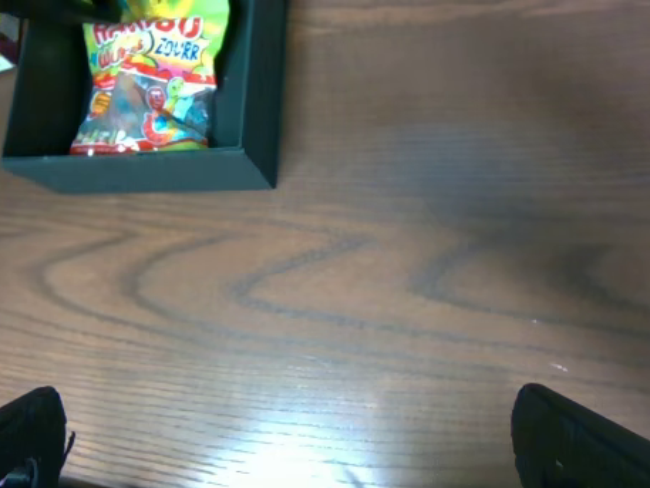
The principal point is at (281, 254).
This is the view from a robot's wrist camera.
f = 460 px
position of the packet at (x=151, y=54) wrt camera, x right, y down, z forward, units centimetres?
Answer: (-11.2, -17.1, 39.5)
